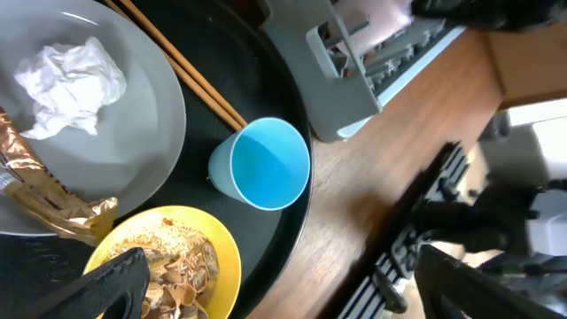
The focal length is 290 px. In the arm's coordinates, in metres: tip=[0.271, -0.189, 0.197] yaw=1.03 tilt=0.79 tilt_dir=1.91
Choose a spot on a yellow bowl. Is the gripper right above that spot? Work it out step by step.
Yellow bowl: pixel (191, 217)
Going straight down, the gripper lands at: (167, 219)
Error right in the picture ≈ 0.019 m
Error up in the picture ≈ 0.001 m
Picture right, in the arm's axes = (cos(yaw), sin(yaw)) = (cos(1.03), sin(1.03)) = (0.515, 0.857)
Picture up, in the arm's axes = (-sin(yaw), cos(yaw)) = (-0.857, 0.515)
Move = error right × picture right + error up × picture up = 0.019 × (0.515, 0.857) + 0.001 × (-0.857, 0.515) = (0.009, 0.017) m
Target = tip + move = (0.271, -0.189) + (0.009, 0.017) = (0.280, -0.172) m
Distance to move = √(0.009² + 0.017²) = 0.019 m
Lined up (within 0.02 m)? 0.019 < 0.02, so yes
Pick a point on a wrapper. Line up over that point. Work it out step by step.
Wrapper: pixel (80, 220)
Going straight down, the gripper lands at: (167, 219)
Error right in the picture ≈ -0.063 m
Error up in the picture ≈ 0.002 m
Picture right, in the arm's axes = (cos(yaw), sin(yaw)) = (cos(1.03), sin(1.03)) = (0.515, 0.857)
Picture up, in the arm's axes = (-sin(yaw), cos(yaw)) = (-0.857, 0.515)
Move = error right × picture right + error up × picture up = -0.063 × (0.515, 0.857) + 0.002 × (-0.857, 0.515) = (-0.034, -0.053) m
Target = tip + move = (0.271, -0.189) + (-0.034, -0.053) = (0.237, -0.242) m
Distance to move = √((-0.034)² + (-0.053)²) = 0.063 m
Already lined up (within 0.02 m)? 0.063 ≥ 0.02, so no
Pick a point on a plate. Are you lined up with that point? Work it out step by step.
Plate: pixel (117, 163)
Going straight down, the gripper lands at: (167, 219)
Error right in the picture ≈ -0.040 m
Error up in the picture ≈ 0.048 m
Picture right, in the arm's axes = (cos(yaw), sin(yaw)) = (cos(1.03), sin(1.03)) = (0.515, 0.857)
Picture up, in the arm's axes = (-sin(yaw), cos(yaw)) = (-0.857, 0.515)
Move = error right × picture right + error up × picture up = -0.040 × (0.515, 0.857) + 0.048 × (-0.857, 0.515) = (-0.062, -0.010) m
Target = tip + move = (0.271, -0.189) + (-0.062, -0.010) = (0.209, -0.199) m
Distance to move = √((-0.062)² + (-0.010)²) = 0.063 m
Lined up (within 0.02 m)? 0.063 ≥ 0.02, so no
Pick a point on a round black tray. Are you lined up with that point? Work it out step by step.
Round black tray: pixel (233, 54)
Going straight down, the gripper lands at: (167, 219)
Error right in the picture ≈ 0.065 m
Error up in the picture ≈ 0.180 m
Picture right, in the arm's axes = (cos(yaw), sin(yaw)) = (cos(1.03), sin(1.03)) = (0.515, 0.857)
Picture up, in the arm's axes = (-sin(yaw), cos(yaw)) = (-0.857, 0.515)
Move = error right × picture right + error up × picture up = 0.065 × (0.515, 0.857) + 0.180 × (-0.857, 0.515) = (-0.121, 0.148) m
Target = tip + move = (0.271, -0.189) + (-0.121, 0.148) = (0.150, -0.041) m
Distance to move = √((-0.121)² + 0.148²) = 0.191 m
Lined up (within 0.02 m)? 0.191 ≥ 0.02, so no
